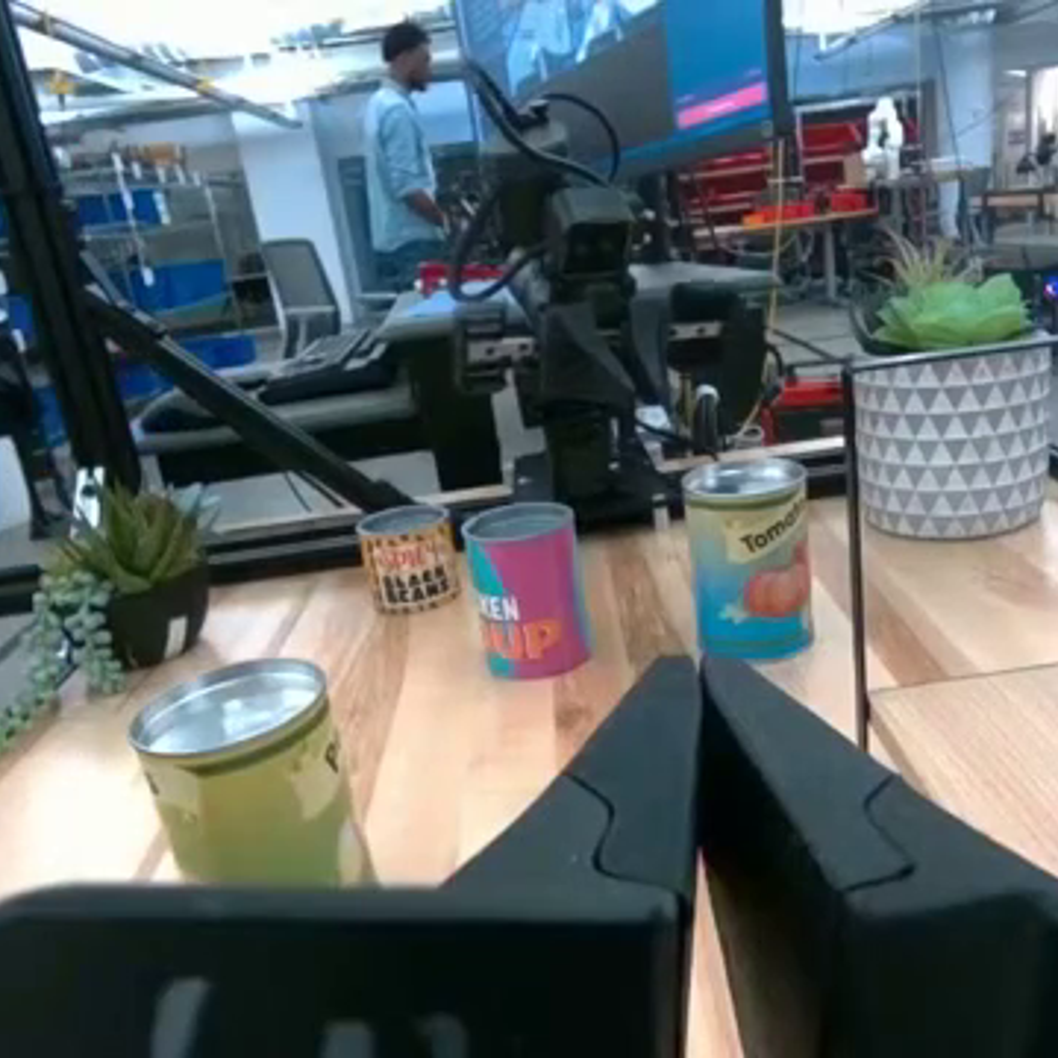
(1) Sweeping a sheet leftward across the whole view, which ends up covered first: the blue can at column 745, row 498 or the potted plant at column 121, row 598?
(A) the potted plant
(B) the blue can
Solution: B
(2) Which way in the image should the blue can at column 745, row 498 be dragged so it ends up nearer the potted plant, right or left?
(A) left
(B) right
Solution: A
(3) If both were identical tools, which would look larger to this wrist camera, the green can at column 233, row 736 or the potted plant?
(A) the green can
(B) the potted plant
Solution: A
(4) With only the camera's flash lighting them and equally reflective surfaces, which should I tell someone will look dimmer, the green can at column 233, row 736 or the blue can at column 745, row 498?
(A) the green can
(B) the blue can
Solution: B
